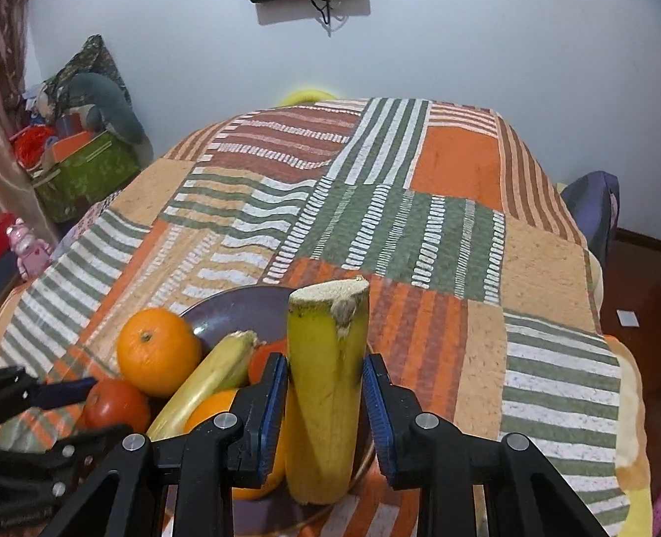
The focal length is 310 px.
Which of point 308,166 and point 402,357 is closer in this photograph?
point 402,357

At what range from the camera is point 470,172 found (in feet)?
1.13

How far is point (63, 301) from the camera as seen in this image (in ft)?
0.88

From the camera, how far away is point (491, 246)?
27.8 cm

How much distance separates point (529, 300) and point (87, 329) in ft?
1.52

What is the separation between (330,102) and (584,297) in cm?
47.3

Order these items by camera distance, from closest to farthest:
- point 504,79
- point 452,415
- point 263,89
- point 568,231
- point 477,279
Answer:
point 452,415, point 477,279, point 568,231, point 504,79, point 263,89

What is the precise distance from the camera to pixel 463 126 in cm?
41.3

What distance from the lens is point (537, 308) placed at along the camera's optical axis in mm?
237

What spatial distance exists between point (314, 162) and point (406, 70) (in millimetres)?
845

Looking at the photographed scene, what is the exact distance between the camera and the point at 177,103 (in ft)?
3.69

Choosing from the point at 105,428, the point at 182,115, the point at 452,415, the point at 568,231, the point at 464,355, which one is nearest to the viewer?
the point at 105,428

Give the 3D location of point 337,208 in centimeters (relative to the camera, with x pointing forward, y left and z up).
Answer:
(32.8, -0.8, 6.6)

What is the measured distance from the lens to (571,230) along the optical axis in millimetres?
292

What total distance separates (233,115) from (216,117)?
0.09m

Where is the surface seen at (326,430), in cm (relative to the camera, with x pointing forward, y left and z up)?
(10.9, 0.1, -6.4)

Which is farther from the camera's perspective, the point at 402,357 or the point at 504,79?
the point at 504,79

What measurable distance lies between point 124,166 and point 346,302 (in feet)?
5.36

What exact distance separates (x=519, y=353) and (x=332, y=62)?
112.9 centimetres

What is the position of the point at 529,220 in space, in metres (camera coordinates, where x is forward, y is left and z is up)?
(0.301, -0.232, 0.060)

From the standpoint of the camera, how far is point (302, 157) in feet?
1.29

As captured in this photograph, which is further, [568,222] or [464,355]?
[568,222]

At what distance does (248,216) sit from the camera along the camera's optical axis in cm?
33.8
